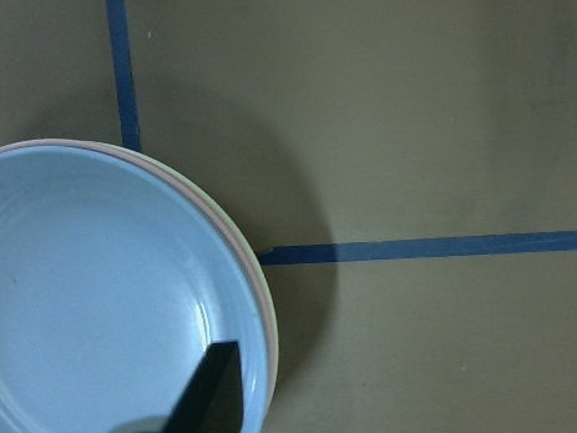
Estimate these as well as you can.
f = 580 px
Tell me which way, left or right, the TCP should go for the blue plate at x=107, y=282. left
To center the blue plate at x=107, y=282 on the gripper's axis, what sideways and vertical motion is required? left 15.2 cm, down 3.3 cm
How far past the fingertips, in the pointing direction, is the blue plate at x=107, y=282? roughly 14.4 cm
